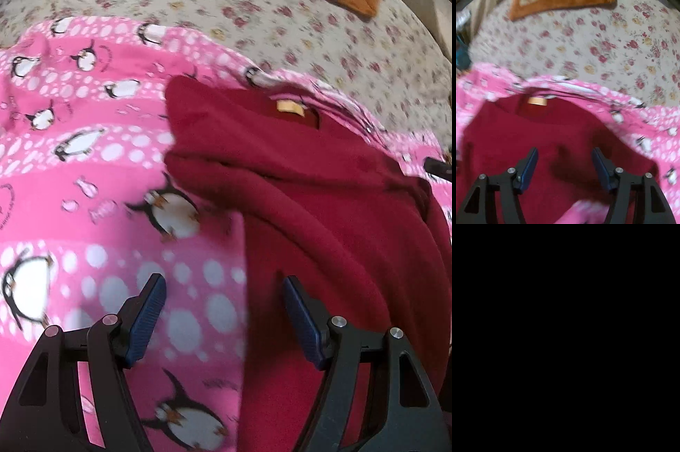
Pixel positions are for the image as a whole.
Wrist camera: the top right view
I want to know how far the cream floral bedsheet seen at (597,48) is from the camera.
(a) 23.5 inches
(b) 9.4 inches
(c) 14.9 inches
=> (b)
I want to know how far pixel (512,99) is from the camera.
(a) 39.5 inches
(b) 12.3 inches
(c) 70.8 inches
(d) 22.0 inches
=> (b)
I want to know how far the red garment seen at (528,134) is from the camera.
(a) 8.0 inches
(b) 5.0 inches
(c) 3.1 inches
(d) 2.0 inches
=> (a)
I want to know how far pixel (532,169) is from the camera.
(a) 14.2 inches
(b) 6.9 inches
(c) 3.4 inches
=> (c)
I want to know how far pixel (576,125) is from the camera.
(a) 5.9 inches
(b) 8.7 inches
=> (b)
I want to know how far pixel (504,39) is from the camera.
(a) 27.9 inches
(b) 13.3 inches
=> (b)
